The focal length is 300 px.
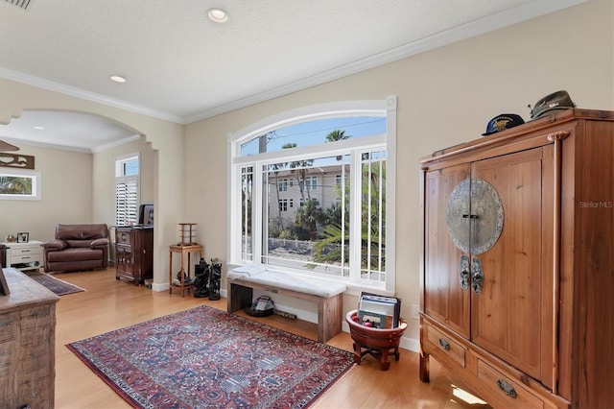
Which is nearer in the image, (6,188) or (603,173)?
(603,173)

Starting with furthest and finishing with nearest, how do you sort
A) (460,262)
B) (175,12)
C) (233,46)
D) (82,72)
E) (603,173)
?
(82,72), (233,46), (175,12), (460,262), (603,173)

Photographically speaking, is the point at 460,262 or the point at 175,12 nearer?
the point at 460,262

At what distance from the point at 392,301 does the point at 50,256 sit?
6.58 metres

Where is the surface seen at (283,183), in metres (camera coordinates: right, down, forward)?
(-0.31, -0.28, 3.94)

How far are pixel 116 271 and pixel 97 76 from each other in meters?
3.55

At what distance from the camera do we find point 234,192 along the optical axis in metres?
4.30

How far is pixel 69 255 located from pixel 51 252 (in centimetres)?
35

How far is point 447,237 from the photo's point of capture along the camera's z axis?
6.40 ft

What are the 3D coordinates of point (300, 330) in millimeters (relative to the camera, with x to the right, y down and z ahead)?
(-67, 1351, 3162)

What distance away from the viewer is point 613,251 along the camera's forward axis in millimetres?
1188

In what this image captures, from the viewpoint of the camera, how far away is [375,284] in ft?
9.88

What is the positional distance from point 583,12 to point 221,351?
3776mm

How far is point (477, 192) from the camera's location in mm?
1707

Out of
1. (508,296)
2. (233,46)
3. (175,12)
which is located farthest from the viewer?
(233,46)

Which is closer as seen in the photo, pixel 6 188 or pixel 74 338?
pixel 74 338

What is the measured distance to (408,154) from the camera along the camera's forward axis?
2.74 meters

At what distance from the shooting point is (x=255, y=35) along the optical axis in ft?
8.23

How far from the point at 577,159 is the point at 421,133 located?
61.6 inches

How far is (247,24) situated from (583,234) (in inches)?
99.2

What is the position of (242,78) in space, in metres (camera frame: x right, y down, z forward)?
(-0.74, -1.45, 3.38)

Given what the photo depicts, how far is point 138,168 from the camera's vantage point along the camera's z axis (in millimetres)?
6121

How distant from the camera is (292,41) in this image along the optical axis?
2604 mm
